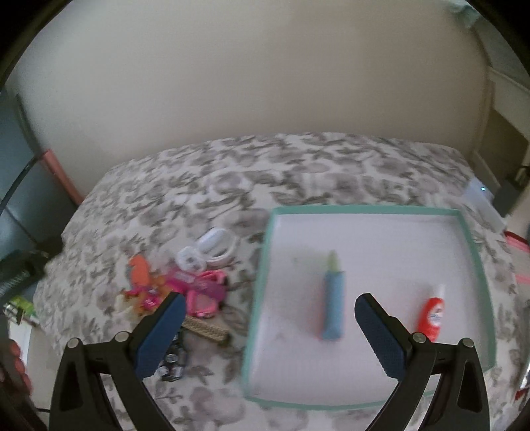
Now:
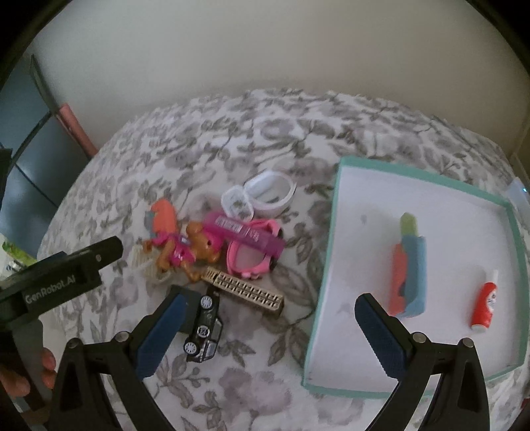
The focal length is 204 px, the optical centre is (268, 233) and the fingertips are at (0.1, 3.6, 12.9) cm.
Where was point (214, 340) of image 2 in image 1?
[181, 365]
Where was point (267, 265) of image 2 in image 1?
[215, 306]
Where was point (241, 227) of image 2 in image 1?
[194, 278]
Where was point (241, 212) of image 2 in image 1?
[194, 266]
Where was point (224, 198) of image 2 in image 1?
[179, 256]
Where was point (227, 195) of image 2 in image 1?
[181, 254]
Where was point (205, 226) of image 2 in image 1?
[168, 279]
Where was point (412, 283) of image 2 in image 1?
[327, 314]
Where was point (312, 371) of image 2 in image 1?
[258, 387]
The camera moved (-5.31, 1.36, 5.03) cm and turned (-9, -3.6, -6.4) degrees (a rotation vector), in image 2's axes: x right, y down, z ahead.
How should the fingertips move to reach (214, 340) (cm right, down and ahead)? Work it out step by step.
Same point in image 1: (181, 365)
Lens distortion: too large to triangulate
Depth ≈ 15.3 cm
Right of the camera ≈ -4.6 cm
Down from the camera ≈ 9.1 cm
Offset = (right, down, depth) − fingertips = (-4.6, 9.1, 15.3) − (0.1, 3.6, 12.9) = (-4.7, 5.5, 2.4) cm
If I closed now, would that point be between the fingertips? no
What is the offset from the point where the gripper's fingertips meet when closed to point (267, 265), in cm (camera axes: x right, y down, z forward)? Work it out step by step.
Same point in image 1: (215, 306)
Lens distortion: too large to triangulate
Depth ≈ 18.4 cm
Right of the camera = (x − centre x) × depth / focal length = (267 − 268) × 18.4 / 204 = -0.1 cm
Down from the camera = (y − centre y) × depth / focal length = (265 − 233) × 18.4 / 204 = 2.9 cm
Offset = (right, down, depth) − fingertips = (-0.1, 2.9, 18.4) − (0.1, 3.6, 12.9) = (-0.2, -0.7, 5.5) cm
If I closed now, would that point be between the fingertips? no
